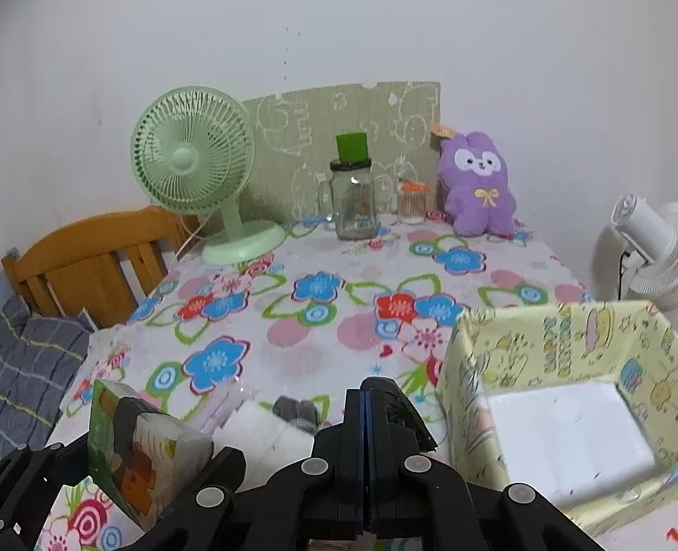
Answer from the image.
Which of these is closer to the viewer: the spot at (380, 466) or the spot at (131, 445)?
The nearer one is the spot at (380, 466).

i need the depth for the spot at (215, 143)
It's roughly 44.2cm from the lens.

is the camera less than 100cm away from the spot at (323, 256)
yep

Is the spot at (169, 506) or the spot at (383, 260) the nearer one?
I'd say the spot at (169, 506).

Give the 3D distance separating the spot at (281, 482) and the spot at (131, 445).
About 7.3cm, straight-line.

